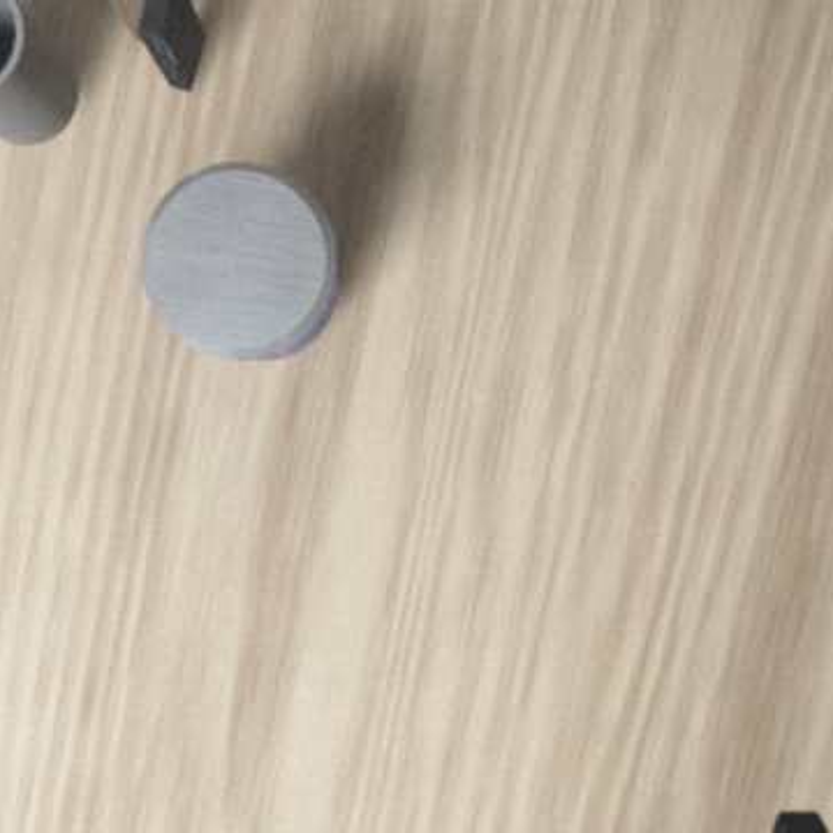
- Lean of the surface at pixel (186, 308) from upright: 90 degrees
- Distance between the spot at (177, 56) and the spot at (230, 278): 127 mm
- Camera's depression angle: 84 degrees
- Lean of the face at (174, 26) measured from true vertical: 2 degrees
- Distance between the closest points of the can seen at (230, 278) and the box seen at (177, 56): 63 mm
